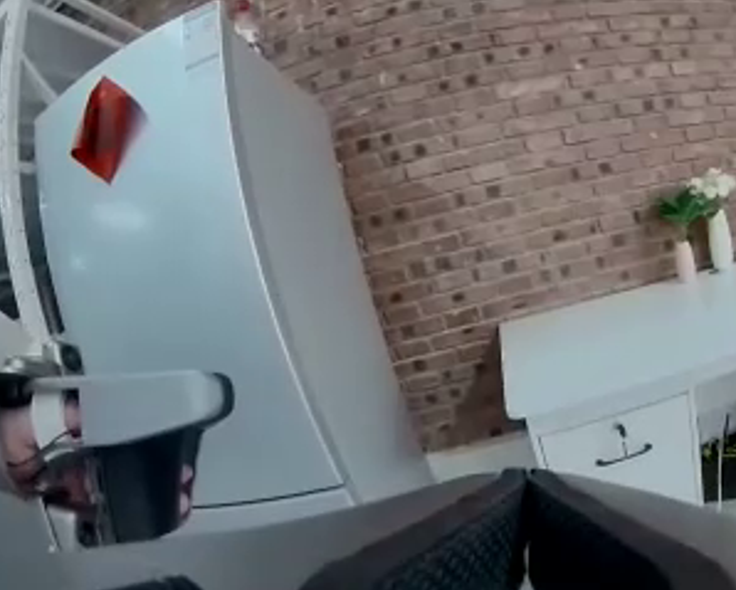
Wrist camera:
1. The spot at pixel (690, 433) or the spot at pixel (598, 92): which one is nearer the camera?
Looking at the spot at pixel (690, 433) and the spot at pixel (598, 92), the camera sits closer to the spot at pixel (690, 433).
2. The spot at pixel (517, 102) is how far from the camera? (Unit: inches)
The estimated depth of the spot at pixel (517, 102) from the camera is 39.4 inches.
3. Which is the closer of the two, the spot at pixel (285, 174) or the spot at pixel (561, 188)?
In this photo, of the spot at pixel (285, 174) and the spot at pixel (561, 188), the one closer to the camera is the spot at pixel (285, 174).
4. Give an estimate of the distance between the spot at pixel (621, 18) and the spot at pixel (690, 433). (Unit: inches)
The Euclidean distance from the spot at pixel (621, 18) to the spot at pixel (690, 433) measures 50.3 inches.
5. Distance of the spot at pixel (621, 18) from the lens? (Unit: inches)
Judging by eye, the spot at pixel (621, 18) is 33.3 inches from the camera.
6. the depth at the spot at pixel (450, 16)? (Unit: inches)
The spot at pixel (450, 16) appears at a camera distance of 40.0 inches.
